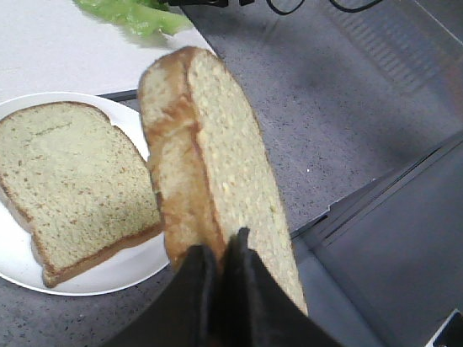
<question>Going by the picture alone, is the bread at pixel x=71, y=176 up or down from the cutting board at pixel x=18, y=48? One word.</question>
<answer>down</answer>
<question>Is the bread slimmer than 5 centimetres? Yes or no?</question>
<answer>no</answer>
